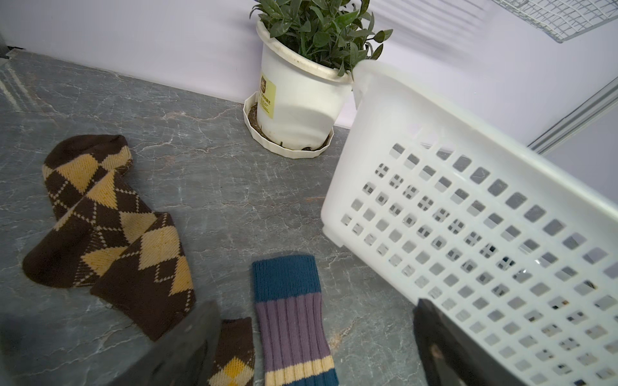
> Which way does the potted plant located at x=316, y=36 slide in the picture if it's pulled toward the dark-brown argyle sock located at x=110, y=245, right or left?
left
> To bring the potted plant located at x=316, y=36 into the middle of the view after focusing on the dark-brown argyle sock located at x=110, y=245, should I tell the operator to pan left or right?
right
